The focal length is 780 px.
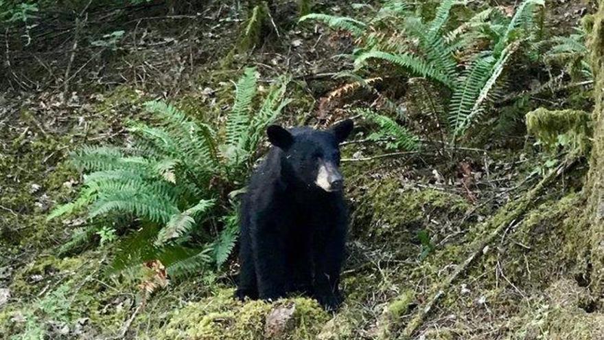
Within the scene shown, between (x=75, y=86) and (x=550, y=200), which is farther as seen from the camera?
(x=75, y=86)

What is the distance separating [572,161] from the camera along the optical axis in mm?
5312

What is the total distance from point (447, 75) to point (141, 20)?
4.81 meters

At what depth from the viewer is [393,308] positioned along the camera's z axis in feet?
16.3

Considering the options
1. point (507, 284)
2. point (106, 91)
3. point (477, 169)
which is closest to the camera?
point (507, 284)

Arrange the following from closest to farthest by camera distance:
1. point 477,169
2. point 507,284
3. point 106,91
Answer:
1. point 507,284
2. point 477,169
3. point 106,91

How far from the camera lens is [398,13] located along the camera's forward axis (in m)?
7.91

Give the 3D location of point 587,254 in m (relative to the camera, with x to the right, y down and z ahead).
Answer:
(1.64, 0.48, 4.48)

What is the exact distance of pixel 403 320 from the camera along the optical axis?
492 centimetres

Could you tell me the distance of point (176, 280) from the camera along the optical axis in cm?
637

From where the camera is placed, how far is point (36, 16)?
1039cm

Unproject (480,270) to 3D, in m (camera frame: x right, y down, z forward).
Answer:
(1.16, 0.65, 5.07)

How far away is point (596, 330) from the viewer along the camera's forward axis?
13.3 ft

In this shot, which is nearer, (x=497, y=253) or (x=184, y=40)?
(x=497, y=253)

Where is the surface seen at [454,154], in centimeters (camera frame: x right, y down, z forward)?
(130, -13, 665)

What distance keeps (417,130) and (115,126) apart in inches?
137

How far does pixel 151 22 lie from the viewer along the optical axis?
10203 millimetres

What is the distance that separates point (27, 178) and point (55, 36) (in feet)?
8.91

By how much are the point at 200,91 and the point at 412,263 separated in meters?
4.12

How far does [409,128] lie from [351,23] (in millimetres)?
1570

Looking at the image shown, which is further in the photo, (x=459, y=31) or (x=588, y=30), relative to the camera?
(x=459, y=31)

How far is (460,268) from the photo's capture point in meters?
5.12

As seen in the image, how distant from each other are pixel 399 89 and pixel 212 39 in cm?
298
